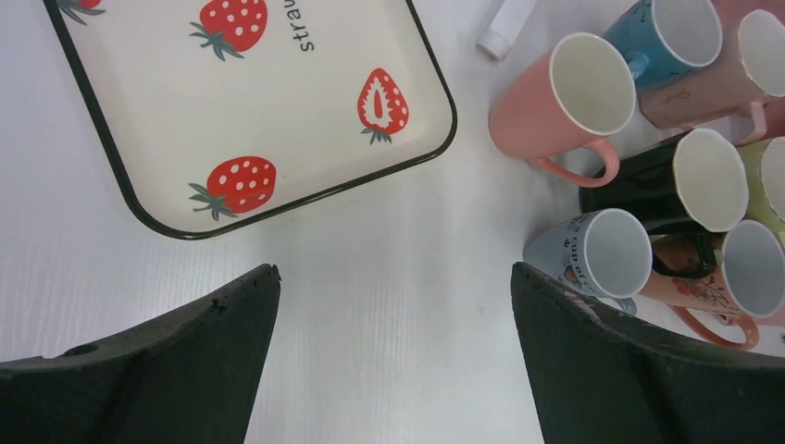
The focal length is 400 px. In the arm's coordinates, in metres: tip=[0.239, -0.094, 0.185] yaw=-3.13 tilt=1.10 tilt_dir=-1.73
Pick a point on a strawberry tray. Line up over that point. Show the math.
Strawberry tray: at (266, 101)
Going straight down, the gripper lands at: (328, 287)
Offset right in the picture ≈ -0.053 m
Offset up in the picture ≈ 0.145 m
Picture right, in the arm's axes = (cos(yaw), sin(yaw)) = (cos(-3.13), sin(-3.13)) = (-1.000, -0.012)
Picture up, in the arm's axes = (-sin(yaw), cos(yaw)) = (0.012, -1.000)
Move = offset right × picture right + offset up × picture up = -0.053 × (-1.000, -0.012) + 0.145 × (0.012, -1.000) = (0.055, -0.144) m
Target = tip + move = (0.239, -0.094) + (0.055, -0.144) = (0.294, -0.238) m
Distance to move = √(0.055² + (-0.144)²) = 0.154 m
Lined up before moving (within 0.02 m)? 0.154 ≥ 0.02, so no
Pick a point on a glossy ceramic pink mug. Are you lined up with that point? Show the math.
Glossy ceramic pink mug: at (552, 105)
Going straight down, the gripper lands at: (328, 287)
Offset right in the picture ≈ 0.145 m
Offset up in the picture ≈ 0.126 m
Picture right, in the arm's axes = (cos(yaw), sin(yaw)) = (cos(-3.13), sin(-3.13)) = (-1.000, -0.012)
Picture up, in the arm's axes = (-sin(yaw), cos(yaw)) = (0.012, -1.000)
Move = offset right × picture right + offset up × picture up = 0.145 × (-1.000, -0.012) + 0.126 × (0.012, -1.000) = (-0.143, -0.128) m
Target = tip + move = (0.239, -0.094) + (-0.143, -0.128) = (0.096, -0.222) m
Distance to move = √((-0.143)² + (-0.128)²) = 0.192 m
Lined up (within 0.02 m)? 0.192 ≥ 0.02, so no
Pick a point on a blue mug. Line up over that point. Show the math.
Blue mug: at (666, 32)
Going straight down, the gripper lands at: (328, 287)
Offset right in the picture ≈ 0.285 m
Offset up in the picture ≈ 0.223 m
Picture right, in the arm's axes = (cos(yaw), sin(yaw)) = (cos(-3.13), sin(-3.13)) = (-1.000, -0.012)
Picture up, in the arm's axes = (-sin(yaw), cos(yaw)) = (0.012, -1.000)
Move = offset right × picture right + offset up × picture up = 0.285 × (-1.000, -0.012) + 0.223 × (0.012, -1.000) = (-0.282, -0.226) m
Target = tip + move = (0.239, -0.094) + (-0.282, -0.226) = (-0.043, -0.320) m
Distance to move = √((-0.282)² + (-0.226)²) = 0.361 m
Lined up before moving (within 0.02 m)? 0.361 ≥ 0.02, so no
